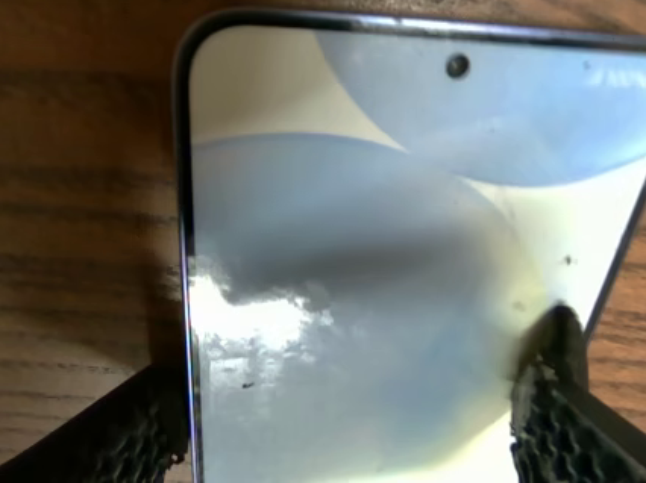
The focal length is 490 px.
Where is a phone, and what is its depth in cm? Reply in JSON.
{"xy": [420, 156], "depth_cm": 7.9}
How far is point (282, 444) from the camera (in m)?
0.101
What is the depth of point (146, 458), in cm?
8.6
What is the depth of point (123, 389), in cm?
7.7
